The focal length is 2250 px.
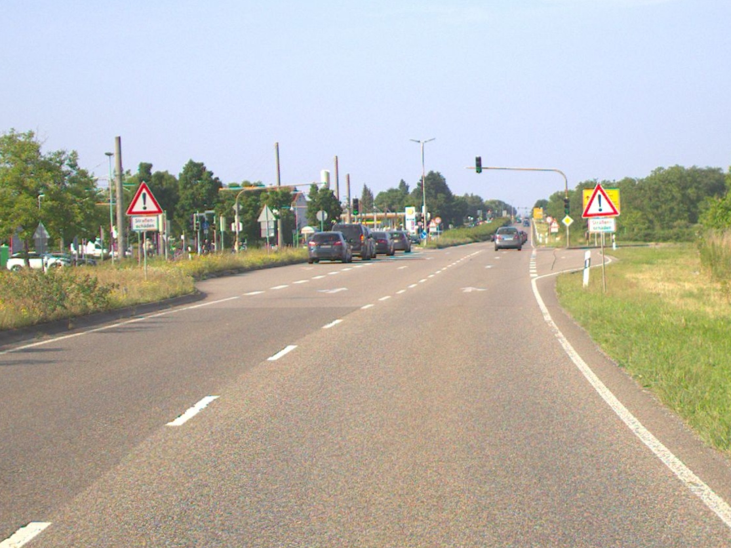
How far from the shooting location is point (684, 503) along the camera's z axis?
12352 millimetres

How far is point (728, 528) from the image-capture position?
11330mm

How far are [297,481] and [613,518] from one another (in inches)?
94.5

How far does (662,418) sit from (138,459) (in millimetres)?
4978

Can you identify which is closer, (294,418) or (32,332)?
(294,418)

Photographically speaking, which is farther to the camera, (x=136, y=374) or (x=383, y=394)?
(x=136, y=374)

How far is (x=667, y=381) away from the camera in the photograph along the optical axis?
2110 centimetres

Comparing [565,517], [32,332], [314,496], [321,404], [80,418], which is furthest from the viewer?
[32,332]

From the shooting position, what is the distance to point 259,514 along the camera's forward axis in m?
11.9

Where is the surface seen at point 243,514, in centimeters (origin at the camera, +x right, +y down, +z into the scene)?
(-64, 126, 1190)

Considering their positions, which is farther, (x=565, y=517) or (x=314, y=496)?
(x=314, y=496)

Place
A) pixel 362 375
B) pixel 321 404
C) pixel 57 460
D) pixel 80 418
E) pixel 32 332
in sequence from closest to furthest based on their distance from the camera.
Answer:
pixel 57 460, pixel 80 418, pixel 321 404, pixel 362 375, pixel 32 332

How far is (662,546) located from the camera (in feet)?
35.1

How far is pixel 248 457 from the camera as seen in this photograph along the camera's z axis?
14727 millimetres

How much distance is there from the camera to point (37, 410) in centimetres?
1852

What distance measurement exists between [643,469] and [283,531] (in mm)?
3545

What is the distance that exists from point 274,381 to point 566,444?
6.93 m

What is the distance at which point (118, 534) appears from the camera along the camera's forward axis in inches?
437

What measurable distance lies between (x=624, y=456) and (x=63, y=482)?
3847 millimetres

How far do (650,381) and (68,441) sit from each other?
790 centimetres

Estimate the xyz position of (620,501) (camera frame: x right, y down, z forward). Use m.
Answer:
(1.42, 1.26, 12.45)

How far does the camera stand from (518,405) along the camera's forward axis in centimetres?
1879

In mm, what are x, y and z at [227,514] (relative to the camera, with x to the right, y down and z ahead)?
(-728, 1263, 11924)
